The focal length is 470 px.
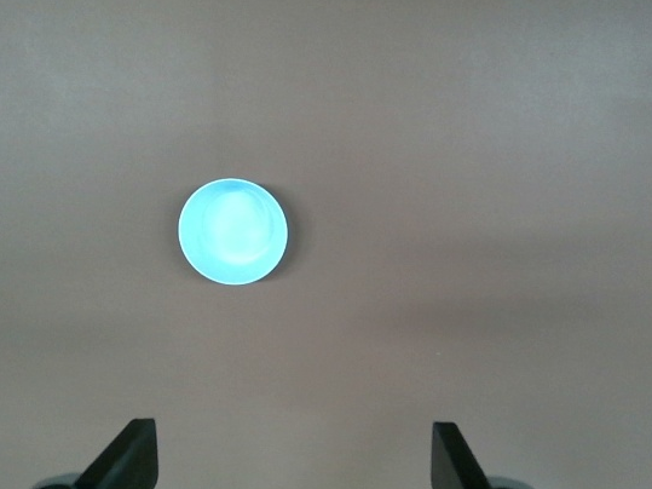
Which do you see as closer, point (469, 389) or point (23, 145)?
point (23, 145)

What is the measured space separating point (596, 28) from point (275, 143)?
0.393 meters

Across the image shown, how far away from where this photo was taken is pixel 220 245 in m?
0.562

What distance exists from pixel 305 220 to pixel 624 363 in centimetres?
47.4

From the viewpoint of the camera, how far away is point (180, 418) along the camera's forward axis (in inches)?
23.93

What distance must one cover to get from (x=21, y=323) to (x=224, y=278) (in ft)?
0.870

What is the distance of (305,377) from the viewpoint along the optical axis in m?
0.605

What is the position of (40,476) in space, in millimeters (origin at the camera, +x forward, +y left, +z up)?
(613, 383, -311)

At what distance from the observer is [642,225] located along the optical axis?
587mm

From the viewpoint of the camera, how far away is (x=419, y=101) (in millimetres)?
547

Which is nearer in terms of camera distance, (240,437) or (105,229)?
(105,229)

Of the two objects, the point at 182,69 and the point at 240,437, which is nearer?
the point at 182,69

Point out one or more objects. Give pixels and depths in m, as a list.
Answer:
- blue bowl [234,230]: 0.560 m

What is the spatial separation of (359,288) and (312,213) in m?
0.111

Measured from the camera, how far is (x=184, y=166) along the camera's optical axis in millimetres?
548

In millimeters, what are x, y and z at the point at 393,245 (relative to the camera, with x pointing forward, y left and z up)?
(577, -83, -1)

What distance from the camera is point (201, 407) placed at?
60.6cm

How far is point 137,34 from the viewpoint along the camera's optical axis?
51.9 cm
